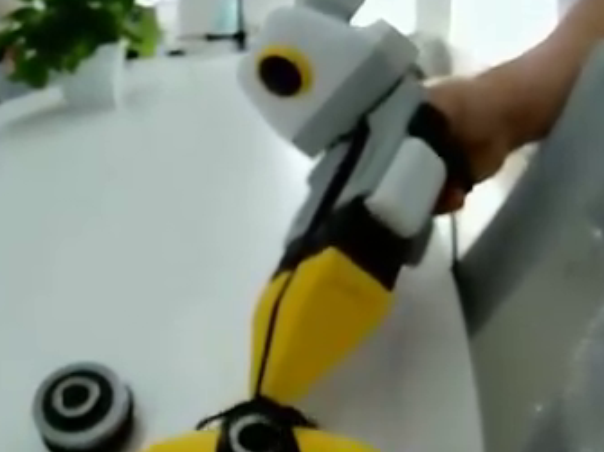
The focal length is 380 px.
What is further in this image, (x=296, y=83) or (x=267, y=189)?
(x=267, y=189)

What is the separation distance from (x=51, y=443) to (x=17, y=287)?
138 millimetres

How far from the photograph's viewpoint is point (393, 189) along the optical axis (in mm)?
122

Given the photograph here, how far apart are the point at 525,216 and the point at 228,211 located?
0.216 meters

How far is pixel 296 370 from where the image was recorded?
4.18 inches

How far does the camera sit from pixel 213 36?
178.8 cm

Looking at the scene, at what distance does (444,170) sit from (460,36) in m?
5.515

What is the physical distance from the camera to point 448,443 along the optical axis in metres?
0.135

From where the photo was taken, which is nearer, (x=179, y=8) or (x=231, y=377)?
(x=231, y=377)

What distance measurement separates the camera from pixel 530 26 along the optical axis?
162.41 inches

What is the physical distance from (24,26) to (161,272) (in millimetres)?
659

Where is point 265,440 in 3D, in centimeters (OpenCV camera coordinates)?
(-1.1, 7.4, 11.7)

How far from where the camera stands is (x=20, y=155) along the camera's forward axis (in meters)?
0.428

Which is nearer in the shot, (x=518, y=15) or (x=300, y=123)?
(x=300, y=123)

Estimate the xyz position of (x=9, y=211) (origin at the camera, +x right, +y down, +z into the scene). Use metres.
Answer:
(-0.272, -0.019, 0.286)

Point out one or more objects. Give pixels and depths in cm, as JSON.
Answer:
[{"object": "wheel", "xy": [258, 451], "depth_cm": 11.3}]

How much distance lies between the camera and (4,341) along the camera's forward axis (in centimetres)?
15.6

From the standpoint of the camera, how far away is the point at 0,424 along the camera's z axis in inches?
4.49
